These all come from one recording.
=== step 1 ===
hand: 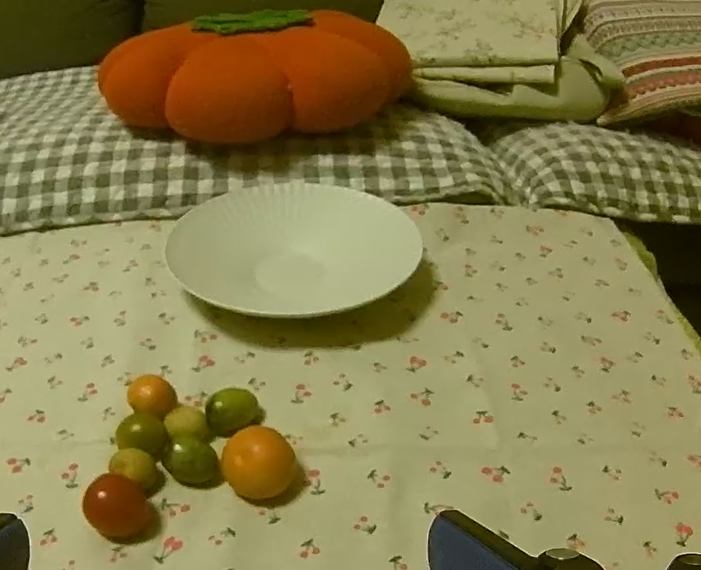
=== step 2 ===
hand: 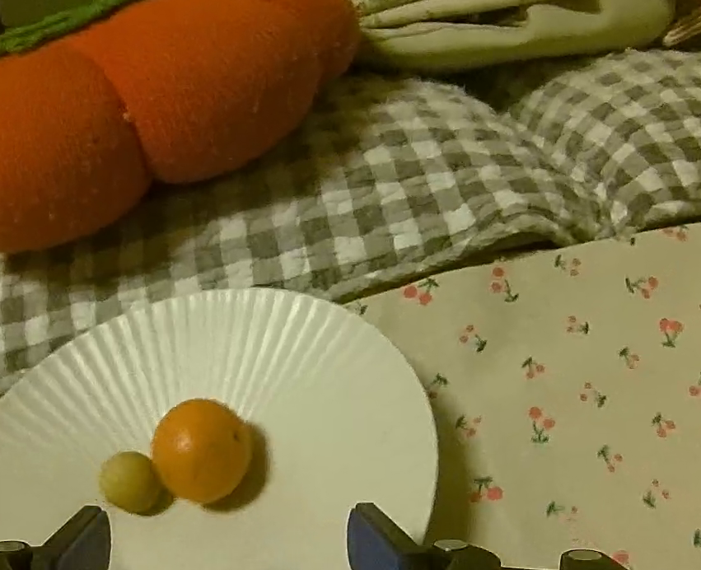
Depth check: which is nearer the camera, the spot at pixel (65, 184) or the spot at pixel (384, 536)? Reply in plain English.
The spot at pixel (384, 536) is in front.
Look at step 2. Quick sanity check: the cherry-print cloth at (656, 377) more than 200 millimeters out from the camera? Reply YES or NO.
YES
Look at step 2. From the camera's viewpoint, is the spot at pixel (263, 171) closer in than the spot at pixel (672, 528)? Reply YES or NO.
NO
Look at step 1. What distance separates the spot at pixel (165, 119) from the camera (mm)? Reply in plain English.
It's 612 millimeters away.
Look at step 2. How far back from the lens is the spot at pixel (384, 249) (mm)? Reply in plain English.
That's 322 millimeters.
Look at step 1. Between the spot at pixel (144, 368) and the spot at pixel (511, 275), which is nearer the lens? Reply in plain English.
Closer: the spot at pixel (144, 368)
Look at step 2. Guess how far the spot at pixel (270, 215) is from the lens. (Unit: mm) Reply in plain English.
The spot at pixel (270, 215) sits about 341 millimeters away.
